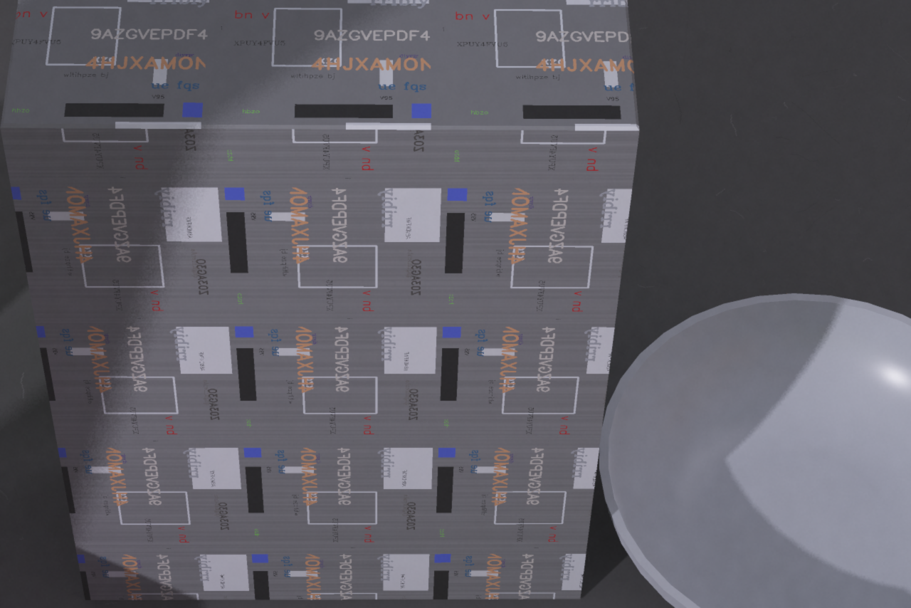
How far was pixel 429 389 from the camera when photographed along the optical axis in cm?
68.6

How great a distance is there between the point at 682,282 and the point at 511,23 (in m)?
0.258

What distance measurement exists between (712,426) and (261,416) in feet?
0.617

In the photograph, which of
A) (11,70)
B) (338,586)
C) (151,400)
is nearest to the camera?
(11,70)

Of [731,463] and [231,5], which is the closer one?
[231,5]

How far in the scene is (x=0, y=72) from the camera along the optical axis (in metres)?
0.922

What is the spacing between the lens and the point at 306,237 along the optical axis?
63.2cm

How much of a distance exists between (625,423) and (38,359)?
21.0 cm

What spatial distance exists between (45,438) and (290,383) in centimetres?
16.2

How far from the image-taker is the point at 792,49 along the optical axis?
0.942 m

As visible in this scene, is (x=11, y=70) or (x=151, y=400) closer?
(x=11, y=70)

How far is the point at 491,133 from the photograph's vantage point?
602 millimetres

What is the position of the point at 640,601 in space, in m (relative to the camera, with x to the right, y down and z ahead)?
(0.061, 0.098, 0.778)

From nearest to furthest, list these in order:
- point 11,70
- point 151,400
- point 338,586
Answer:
point 11,70 < point 151,400 < point 338,586

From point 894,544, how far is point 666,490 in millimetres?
78

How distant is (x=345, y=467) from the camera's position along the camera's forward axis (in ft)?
2.348

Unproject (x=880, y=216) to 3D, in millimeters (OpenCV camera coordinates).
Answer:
(160, -33, 887)

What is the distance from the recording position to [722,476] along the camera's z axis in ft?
2.642

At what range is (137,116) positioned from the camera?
23.62 inches

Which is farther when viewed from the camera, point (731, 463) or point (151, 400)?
point (731, 463)

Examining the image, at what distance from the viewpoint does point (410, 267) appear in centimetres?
64.3

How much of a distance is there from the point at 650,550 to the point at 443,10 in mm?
224

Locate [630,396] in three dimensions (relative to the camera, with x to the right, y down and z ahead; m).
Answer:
(0.059, 0.031, 0.792)
